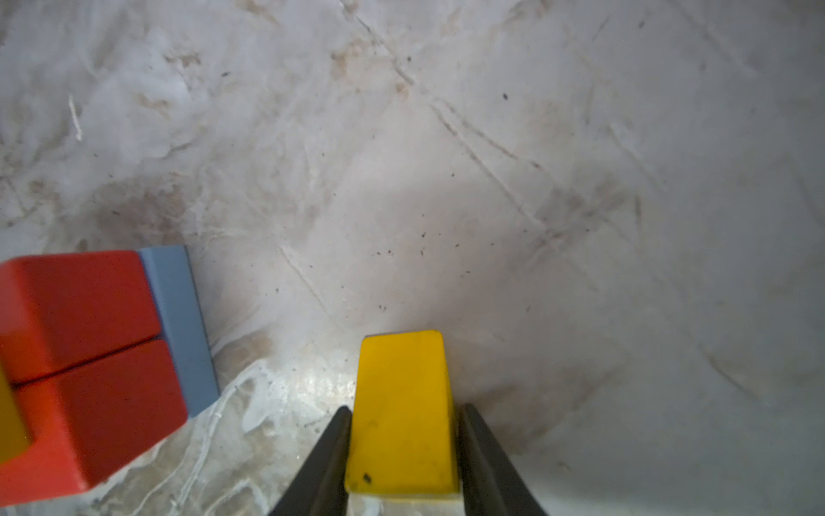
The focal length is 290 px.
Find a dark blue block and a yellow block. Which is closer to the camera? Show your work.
Dark blue block: pixel (164, 260), depth ≈ 10.6 cm
Yellow block: pixel (402, 463), depth ≈ 7.8 cm
Depths: 7.8 < 10.6
Answer: yellow block
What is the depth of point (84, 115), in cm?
12.0
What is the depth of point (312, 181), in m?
0.103
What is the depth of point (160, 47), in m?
0.110
